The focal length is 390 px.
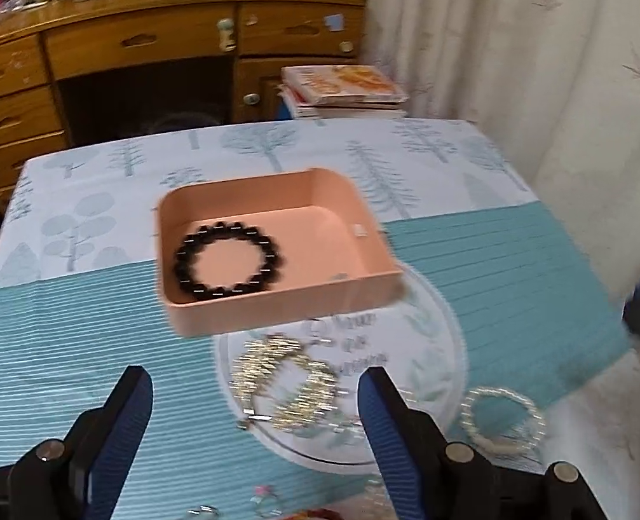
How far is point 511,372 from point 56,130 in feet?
3.795

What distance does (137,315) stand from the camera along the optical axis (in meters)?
0.288

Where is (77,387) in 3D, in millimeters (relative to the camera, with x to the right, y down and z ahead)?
(-178, 96, 240)

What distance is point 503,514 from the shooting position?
66mm

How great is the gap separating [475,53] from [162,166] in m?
0.640

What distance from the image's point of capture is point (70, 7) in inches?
28.91

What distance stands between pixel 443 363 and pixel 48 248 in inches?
14.91

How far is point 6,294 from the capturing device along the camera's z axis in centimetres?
27.4

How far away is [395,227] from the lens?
39.5 cm

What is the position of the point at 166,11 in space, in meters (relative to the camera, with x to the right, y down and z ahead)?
(-0.338, -0.608, 0.753)

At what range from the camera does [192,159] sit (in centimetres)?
42.3

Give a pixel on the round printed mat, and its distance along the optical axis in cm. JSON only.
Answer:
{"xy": [436, 353], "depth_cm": 30.9}

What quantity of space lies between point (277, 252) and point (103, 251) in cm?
16.3

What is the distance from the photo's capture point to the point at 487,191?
0.469 metres

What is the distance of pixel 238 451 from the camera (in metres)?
0.235

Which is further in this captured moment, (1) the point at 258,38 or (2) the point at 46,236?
(1) the point at 258,38

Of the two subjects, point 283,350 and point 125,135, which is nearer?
point 283,350

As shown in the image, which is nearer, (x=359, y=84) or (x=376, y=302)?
(x=376, y=302)
